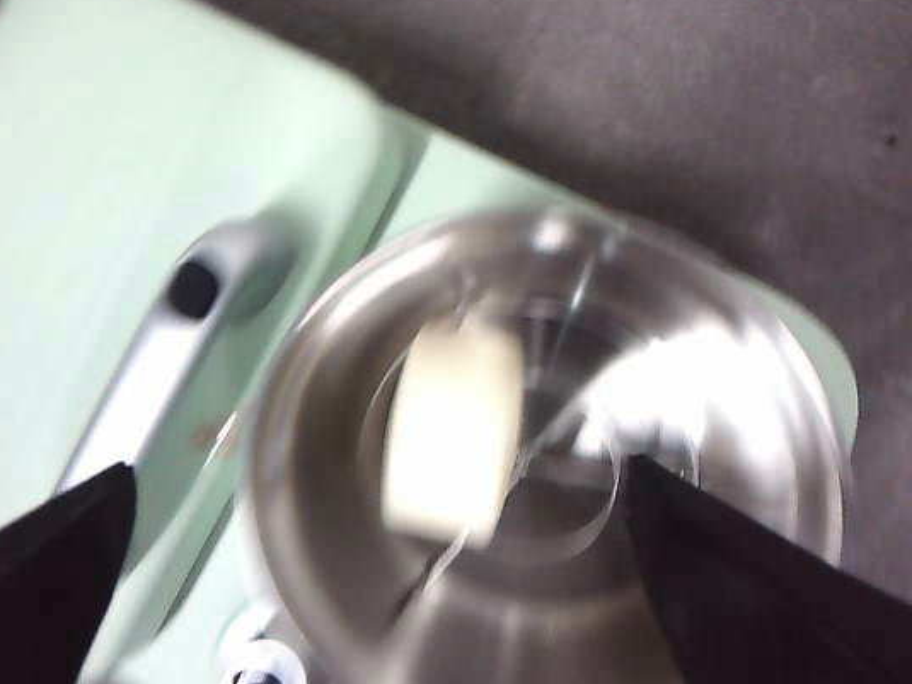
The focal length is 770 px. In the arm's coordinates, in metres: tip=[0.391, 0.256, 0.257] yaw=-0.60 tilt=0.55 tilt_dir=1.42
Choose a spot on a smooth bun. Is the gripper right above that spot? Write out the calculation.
Smooth bun: at (449, 425)
Going straight down, the gripper lands at: (465, 445)
Error right in the picture ≈ -0.004 m
Error up in the picture ≈ 0.006 m
Picture right, in the arm's axes = (cos(yaw), sin(yaw)) = (cos(-0.60), sin(-0.60)) = (0.825, -0.565)
Picture up, in the arm's axes = (-sin(yaw), cos(yaw)) = (0.565, 0.825)
Move = error right × picture right + error up × picture up = -0.004 × (0.825, -0.565) + 0.006 × (0.565, 0.825) = (0.000, 0.007) m
New position = tip + move = (0.391, 0.256) + (0.000, 0.007) = (0.391, 0.263) m
Length of the move = √(0.000² + 0.007²) = 0.007 m
Lined up (within 0.02 m)? 0.007 < 0.02, so yes
